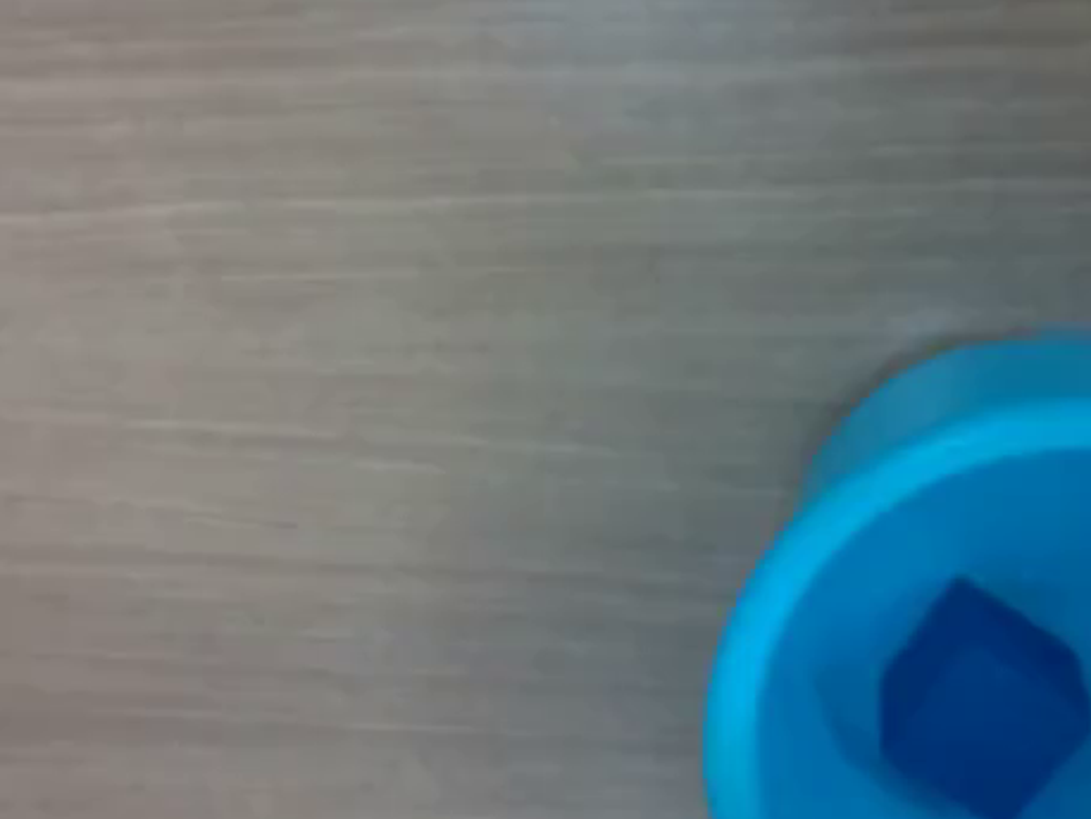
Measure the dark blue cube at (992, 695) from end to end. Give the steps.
True span ≈ 3.5 cm
Edges: (923, 787), (1042, 629)
Apparent span = √((1042 - 923)² + (787 - 629)²) = 198 px
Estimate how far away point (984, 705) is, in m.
0.233
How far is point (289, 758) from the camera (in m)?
0.282
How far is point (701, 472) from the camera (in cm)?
26.1
